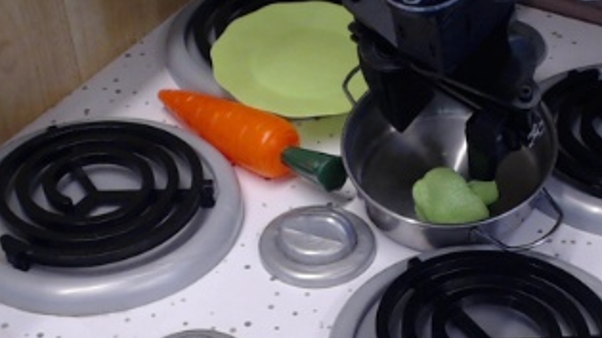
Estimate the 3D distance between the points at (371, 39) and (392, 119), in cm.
4.8
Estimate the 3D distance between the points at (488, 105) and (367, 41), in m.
0.07
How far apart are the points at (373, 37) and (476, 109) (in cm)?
5.9
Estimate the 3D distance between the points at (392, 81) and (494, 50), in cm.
6.2
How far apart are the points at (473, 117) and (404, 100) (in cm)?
6.5
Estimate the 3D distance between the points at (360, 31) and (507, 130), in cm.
8.3
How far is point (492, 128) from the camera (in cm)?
48.2
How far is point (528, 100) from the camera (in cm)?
46.8
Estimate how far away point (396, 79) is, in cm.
52.7
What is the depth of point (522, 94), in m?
0.47
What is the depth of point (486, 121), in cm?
48.3
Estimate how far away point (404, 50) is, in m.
0.49
